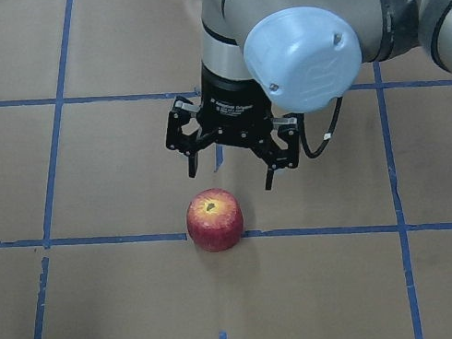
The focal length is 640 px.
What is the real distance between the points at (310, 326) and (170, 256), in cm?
20.8
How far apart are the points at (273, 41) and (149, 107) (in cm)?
54.5
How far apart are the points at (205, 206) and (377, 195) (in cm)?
25.0
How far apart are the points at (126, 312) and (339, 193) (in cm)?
33.7
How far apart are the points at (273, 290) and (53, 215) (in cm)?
32.7
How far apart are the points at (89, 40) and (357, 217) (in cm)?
51.7
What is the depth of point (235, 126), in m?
0.66
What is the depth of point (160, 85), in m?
0.99
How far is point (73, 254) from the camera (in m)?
0.89
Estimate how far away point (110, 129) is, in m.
0.97
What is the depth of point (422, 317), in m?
0.83
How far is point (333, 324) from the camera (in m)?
0.83
